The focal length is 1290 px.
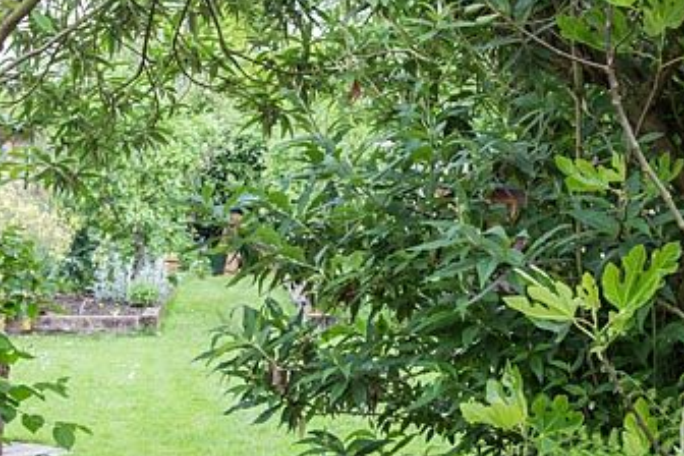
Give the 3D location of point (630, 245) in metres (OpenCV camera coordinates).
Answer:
(0.70, 0.04, 3.20)

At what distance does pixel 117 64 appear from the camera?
446 cm

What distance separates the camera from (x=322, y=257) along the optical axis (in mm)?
3753

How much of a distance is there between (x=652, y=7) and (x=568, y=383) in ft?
3.85

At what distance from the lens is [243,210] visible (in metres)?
3.92

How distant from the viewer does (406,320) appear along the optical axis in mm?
3750

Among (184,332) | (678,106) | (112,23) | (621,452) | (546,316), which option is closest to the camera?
(546,316)

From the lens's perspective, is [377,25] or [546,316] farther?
[377,25]

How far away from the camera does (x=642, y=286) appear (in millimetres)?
2133

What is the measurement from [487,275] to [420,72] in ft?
3.36

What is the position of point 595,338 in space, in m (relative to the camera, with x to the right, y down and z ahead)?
(0.42, 0.18, 2.15)

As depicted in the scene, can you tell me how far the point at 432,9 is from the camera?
11.0ft

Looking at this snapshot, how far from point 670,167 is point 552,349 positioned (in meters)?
0.70

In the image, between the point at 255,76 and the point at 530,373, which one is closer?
the point at 530,373

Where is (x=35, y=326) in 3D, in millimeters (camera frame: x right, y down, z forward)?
(-3055, 983, 12649)

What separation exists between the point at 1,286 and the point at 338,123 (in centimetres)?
116

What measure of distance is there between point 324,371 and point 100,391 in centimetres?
607

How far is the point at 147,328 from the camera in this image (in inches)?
522

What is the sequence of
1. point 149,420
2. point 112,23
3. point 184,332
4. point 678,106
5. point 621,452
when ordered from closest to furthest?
point 621,452 → point 678,106 → point 112,23 → point 149,420 → point 184,332

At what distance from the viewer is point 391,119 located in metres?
3.93

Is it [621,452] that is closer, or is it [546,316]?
[546,316]

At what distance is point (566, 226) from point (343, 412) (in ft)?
3.32

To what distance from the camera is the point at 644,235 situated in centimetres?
317
